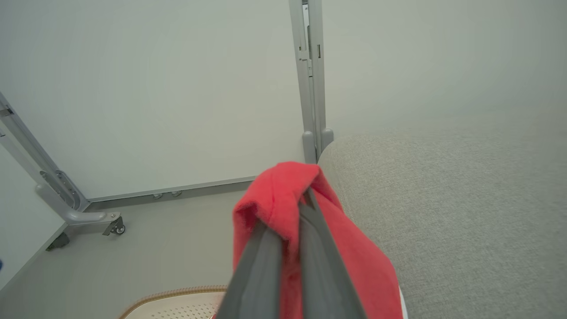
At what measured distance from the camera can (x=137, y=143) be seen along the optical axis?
76.7 cm

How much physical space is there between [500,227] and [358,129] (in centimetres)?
56.4

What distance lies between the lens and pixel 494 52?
2.067 ft

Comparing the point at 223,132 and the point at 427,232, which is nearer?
the point at 427,232

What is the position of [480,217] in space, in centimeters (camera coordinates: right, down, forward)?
(22.4, 6.6, 23.9)

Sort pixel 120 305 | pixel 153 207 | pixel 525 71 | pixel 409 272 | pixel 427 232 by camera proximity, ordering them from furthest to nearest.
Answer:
pixel 153 207, pixel 525 71, pixel 120 305, pixel 427 232, pixel 409 272

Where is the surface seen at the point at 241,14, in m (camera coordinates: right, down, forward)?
(-0.111, -0.386, 0.574)

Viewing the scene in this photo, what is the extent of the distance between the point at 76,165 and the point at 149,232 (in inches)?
15.22

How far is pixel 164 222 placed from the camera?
2.721ft

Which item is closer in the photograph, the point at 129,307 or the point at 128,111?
the point at 129,307

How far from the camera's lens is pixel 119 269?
68.3 centimetres

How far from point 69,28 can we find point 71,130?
34.1 cm

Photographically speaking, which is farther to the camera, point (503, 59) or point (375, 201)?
point (503, 59)

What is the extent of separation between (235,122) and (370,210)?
0.555 m

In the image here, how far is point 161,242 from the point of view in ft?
2.462

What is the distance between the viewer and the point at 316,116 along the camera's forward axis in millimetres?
736

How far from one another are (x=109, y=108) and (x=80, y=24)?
244 mm

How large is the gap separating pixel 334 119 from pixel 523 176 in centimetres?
51.3

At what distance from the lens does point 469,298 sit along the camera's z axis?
0.184 m

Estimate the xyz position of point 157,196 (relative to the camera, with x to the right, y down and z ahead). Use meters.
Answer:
(-0.561, 0.169, 0.963)

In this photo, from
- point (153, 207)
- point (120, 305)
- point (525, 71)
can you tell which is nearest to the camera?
point (120, 305)

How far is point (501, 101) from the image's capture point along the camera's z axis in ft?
2.340

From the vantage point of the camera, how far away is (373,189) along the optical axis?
0.324 m
